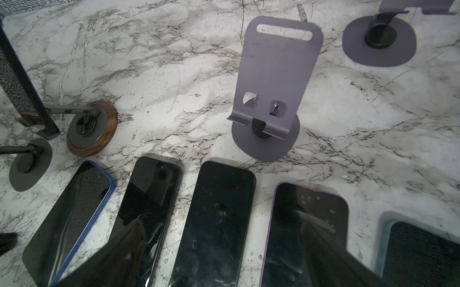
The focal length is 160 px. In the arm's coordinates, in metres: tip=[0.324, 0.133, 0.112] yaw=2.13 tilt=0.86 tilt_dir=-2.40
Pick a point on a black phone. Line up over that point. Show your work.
Black phone: pixel (151, 193)
Spot straight below the gripper: (241, 220)
Gap right in the image ≈ -0.120 m
Gap up in the image ≈ 0.028 m
Image right, in the arm's axes = (cos(yaw), sin(yaw)) = (cos(2.13), sin(2.13)) = (-0.531, 0.848)
Image up, in the arm's axes = (-sin(yaw), cos(yaw)) = (-0.848, -0.531)
Move = gap right × image right + gap up × image up = -0.120 × (-0.531, 0.848) + 0.028 × (-0.848, -0.531) = (0.040, -0.117) m
New position = tip + move = (0.324, 0.133) + (0.040, -0.117) = (0.364, 0.016) m
Distance to move = √(0.040² + (-0.117)²) = 0.124 m
Lined up to begin with (within 0.02 m)? 0.124 ≥ 0.02, so no
